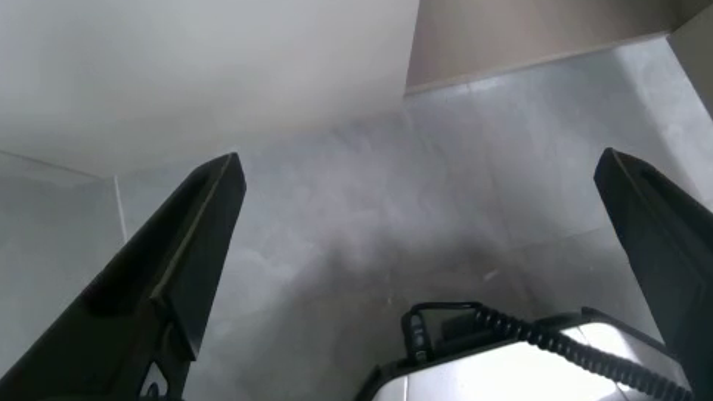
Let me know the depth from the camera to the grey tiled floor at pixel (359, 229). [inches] 29.4 in
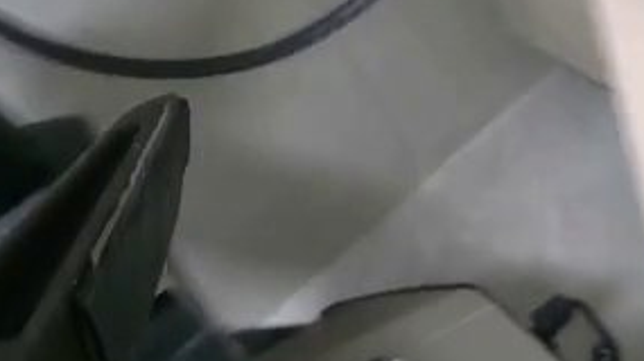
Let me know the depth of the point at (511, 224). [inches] 37.1 in
